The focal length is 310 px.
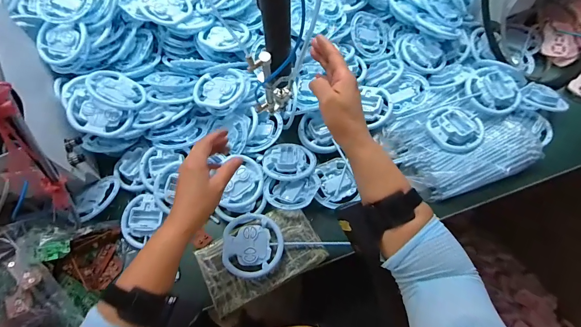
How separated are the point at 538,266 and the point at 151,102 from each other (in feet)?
4.619

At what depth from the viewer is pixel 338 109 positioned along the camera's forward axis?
37.4 centimetres

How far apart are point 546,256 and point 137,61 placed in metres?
1.449

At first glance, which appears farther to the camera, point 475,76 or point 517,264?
point 517,264

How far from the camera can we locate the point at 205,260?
52.0cm

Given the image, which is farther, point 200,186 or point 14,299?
point 14,299

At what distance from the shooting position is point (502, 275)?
3.713 ft

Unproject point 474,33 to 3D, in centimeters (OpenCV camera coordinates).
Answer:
(42.3, -29.8, 70.1)

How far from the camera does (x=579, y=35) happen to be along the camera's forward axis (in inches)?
28.24

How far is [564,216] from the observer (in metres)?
1.034

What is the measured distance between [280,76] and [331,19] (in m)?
0.294

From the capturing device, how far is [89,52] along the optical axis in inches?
23.62

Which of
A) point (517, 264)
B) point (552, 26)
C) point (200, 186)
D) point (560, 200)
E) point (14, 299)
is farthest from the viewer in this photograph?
point (517, 264)

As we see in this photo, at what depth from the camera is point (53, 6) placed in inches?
23.24

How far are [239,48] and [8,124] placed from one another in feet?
1.382

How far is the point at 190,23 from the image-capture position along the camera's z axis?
650 millimetres

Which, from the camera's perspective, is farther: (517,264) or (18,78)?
(517,264)

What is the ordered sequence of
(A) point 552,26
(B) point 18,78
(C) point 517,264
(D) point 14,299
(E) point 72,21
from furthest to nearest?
(C) point 517,264
(A) point 552,26
(E) point 72,21
(B) point 18,78
(D) point 14,299

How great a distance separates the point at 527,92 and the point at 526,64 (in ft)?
0.360

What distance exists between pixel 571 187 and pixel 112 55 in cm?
140.0

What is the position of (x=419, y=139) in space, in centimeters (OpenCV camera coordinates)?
(26.1, -4.8, 61.7)

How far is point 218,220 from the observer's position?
0.577 metres

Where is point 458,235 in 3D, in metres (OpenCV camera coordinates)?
(0.767, 0.330, 1.392)
